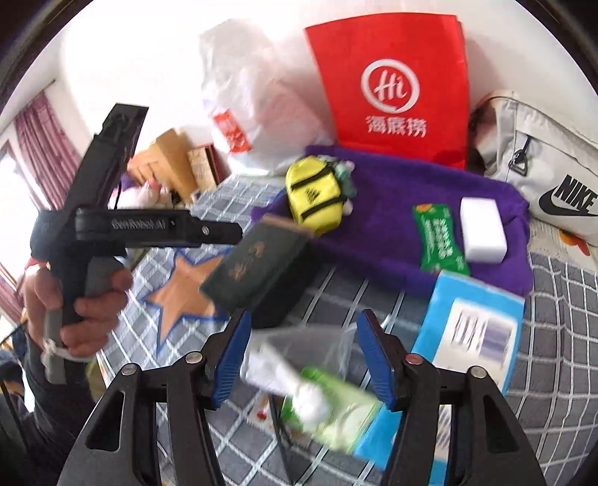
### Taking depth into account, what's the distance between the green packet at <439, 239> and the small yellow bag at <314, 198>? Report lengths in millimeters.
167 millimeters

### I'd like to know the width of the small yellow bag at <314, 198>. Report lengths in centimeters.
7.1 centimeters

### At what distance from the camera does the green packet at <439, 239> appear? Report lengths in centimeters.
24.2 centimeters

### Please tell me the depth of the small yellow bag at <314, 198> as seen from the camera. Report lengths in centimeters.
29.3 centimeters

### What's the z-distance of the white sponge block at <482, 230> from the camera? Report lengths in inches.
7.9 inches

